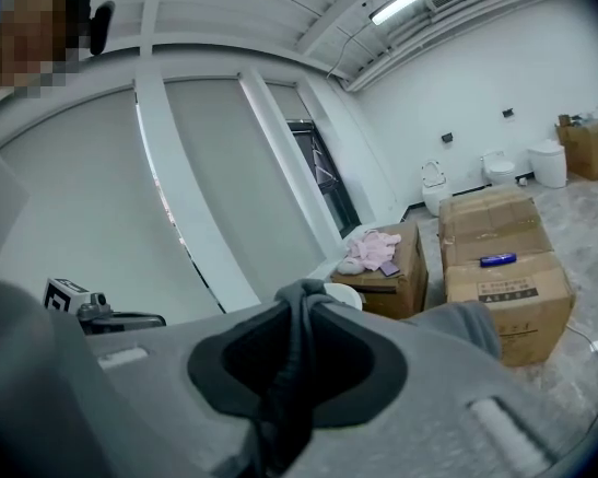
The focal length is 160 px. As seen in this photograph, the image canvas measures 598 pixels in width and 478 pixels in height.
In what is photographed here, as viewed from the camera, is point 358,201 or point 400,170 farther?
point 400,170

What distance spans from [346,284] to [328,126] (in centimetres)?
192.7

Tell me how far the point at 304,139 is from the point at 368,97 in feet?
6.240

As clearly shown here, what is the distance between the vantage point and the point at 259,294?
4.047ft

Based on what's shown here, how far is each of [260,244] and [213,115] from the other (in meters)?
1.205

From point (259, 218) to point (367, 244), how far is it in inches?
32.95

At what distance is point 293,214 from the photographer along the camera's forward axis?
4.956 feet

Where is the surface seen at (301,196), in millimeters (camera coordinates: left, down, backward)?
(-21, -403, -1525)

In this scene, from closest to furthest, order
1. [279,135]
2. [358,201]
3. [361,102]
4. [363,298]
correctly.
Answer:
[363,298] → [279,135] → [358,201] → [361,102]

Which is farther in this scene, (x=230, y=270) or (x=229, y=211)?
(x=229, y=211)

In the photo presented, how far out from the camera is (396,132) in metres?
2.432

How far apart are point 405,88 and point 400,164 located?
142.3 centimetres

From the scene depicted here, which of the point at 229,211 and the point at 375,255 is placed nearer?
the point at 375,255

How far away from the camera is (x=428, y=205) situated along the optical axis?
2280mm

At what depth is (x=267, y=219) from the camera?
4.412 ft

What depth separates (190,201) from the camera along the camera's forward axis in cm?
85.8

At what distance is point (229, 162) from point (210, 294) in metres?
1.010

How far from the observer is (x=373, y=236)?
1066 millimetres

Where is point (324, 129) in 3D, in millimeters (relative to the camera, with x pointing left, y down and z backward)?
(-339, -1438, -1899)

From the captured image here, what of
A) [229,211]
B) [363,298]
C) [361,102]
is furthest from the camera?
[361,102]

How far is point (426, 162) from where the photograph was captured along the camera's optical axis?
7.184 ft

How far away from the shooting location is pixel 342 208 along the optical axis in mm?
2269

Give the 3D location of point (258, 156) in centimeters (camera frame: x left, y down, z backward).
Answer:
(36.4, -73.1, -134.7)
